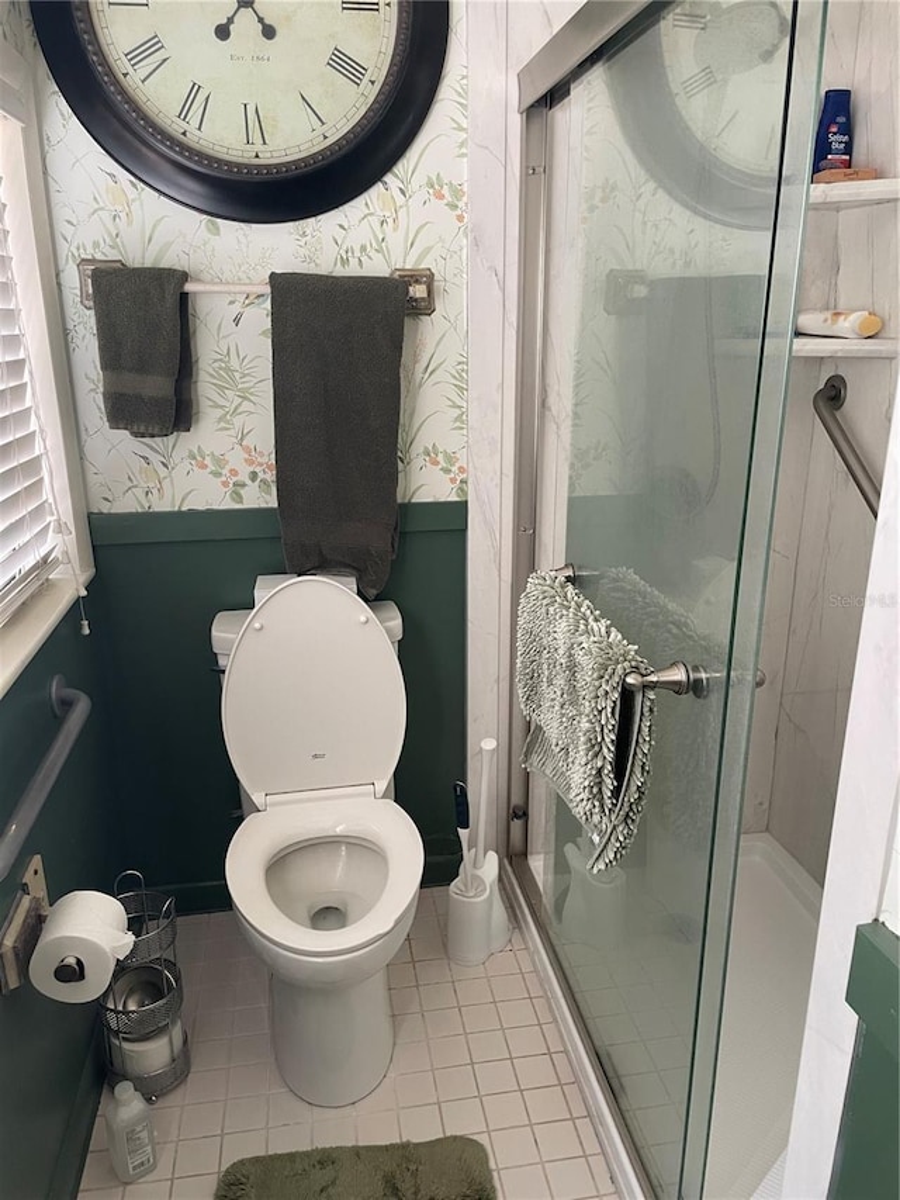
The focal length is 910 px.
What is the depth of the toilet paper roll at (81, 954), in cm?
135.4
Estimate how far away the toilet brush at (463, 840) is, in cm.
203.1
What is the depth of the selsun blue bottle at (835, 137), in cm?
173.6
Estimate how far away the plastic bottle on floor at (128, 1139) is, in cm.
154.4
